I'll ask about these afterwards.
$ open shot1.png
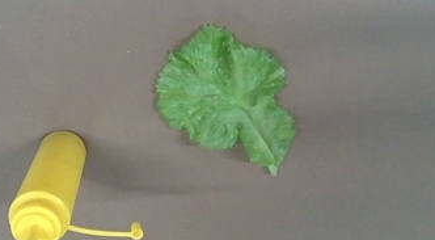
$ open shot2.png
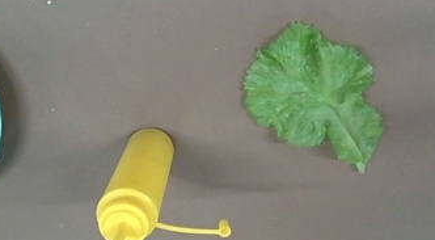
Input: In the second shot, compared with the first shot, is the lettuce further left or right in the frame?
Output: Right
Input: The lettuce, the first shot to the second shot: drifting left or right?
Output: Right
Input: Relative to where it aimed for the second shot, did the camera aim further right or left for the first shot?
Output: Right
